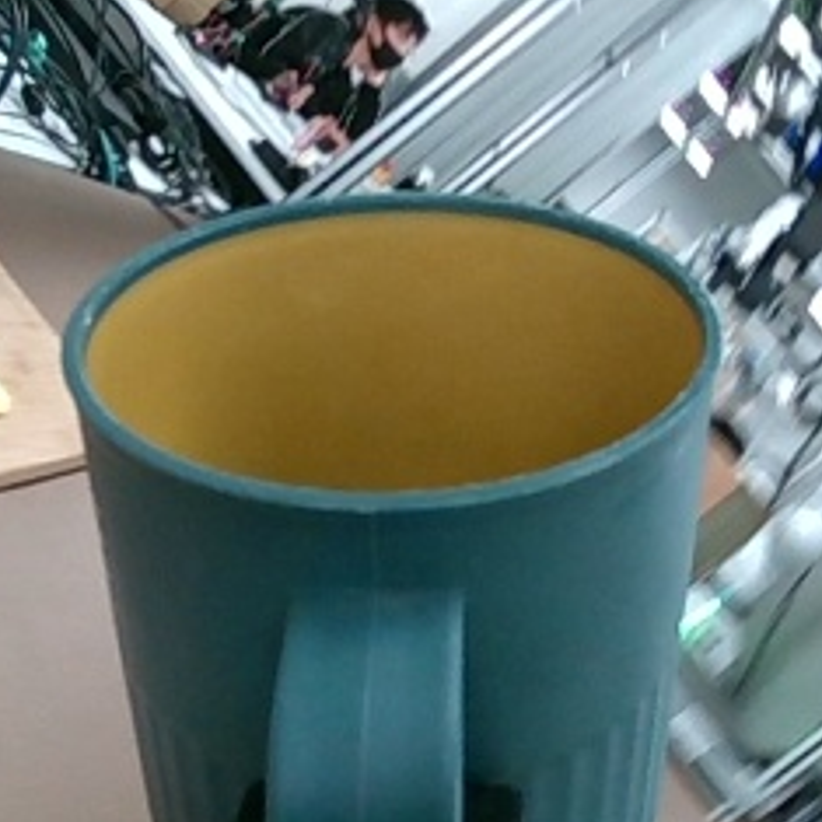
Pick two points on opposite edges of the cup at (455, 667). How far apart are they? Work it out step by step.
Actual span ≈ 6.4 cm
Edges: (138, 727), (674, 626)
Span in the image = √((674 - 138)² + (727 - 626)²) = 545 px
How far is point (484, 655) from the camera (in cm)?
13.9
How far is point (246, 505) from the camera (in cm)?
13.1
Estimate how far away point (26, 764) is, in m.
0.52
